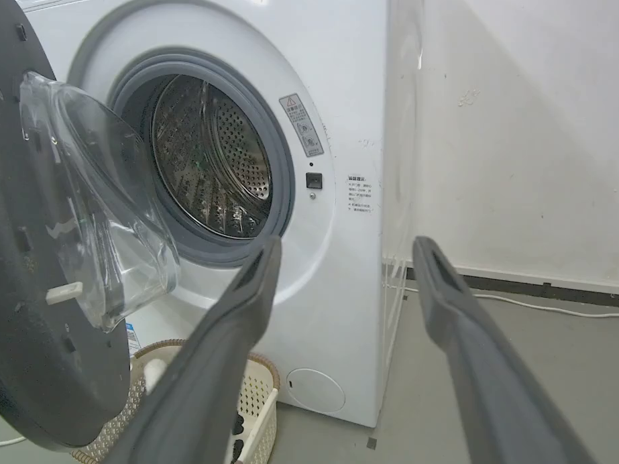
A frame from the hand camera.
3D distance between pixel x=396, y=135 and pixel x=386, y=273 ... 201 millimeters
pixel x=396, y=135 distance from viewpoint ... 470 millimeters
est. distance pixel x=37, y=430 to pixel x=509, y=298 ... 1035 millimeters
3D dist pixel x=611, y=408 to pixel x=227, y=340 ... 864 millimeters
pixel x=611, y=408 depth value ... 576 millimeters
pixel x=37, y=430 vs pixel x=227, y=340 farther ... Pixel x=37, y=430
pixel x=509, y=298 depth from viewpoint ... 911 millimeters
pixel x=386, y=273 camera distance ... 495 millimeters
